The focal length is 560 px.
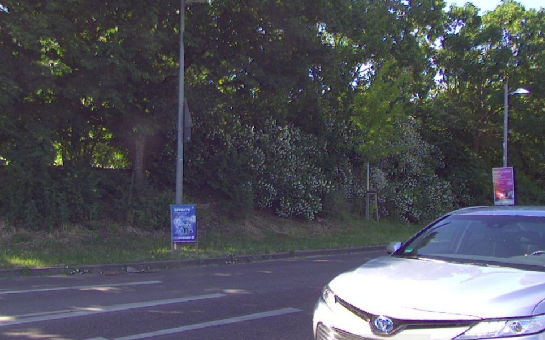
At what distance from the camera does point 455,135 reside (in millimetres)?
32099

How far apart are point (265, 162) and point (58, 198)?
923 centimetres

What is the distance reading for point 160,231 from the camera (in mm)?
15545

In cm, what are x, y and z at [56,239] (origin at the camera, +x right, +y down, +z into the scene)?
(-531, 163, 1316)

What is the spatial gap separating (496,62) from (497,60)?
1.61m

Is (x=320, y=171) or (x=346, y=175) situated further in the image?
(x=346, y=175)

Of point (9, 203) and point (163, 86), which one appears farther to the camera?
point (163, 86)

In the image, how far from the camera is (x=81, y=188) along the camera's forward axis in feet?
48.5

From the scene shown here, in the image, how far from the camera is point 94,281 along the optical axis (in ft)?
31.2

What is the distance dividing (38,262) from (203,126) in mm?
9630

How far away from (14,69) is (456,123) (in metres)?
23.7

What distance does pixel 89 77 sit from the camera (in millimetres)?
13743

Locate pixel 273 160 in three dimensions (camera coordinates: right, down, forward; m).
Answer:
(-0.02, -0.34, 20.88)

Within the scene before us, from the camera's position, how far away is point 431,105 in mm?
31684

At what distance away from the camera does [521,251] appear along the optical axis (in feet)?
19.5

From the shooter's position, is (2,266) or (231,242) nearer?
(2,266)

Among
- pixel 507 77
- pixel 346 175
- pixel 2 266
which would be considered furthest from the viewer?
pixel 507 77

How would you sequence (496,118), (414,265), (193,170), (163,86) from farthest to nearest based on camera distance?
(496,118) → (193,170) → (163,86) → (414,265)

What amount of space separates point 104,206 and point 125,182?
969 millimetres

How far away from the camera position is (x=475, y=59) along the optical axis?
35.1 meters

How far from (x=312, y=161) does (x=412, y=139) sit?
7.34m

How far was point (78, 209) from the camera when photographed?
1454 centimetres

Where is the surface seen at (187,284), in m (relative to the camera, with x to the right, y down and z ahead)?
(-1.49, 1.91, 9.59)
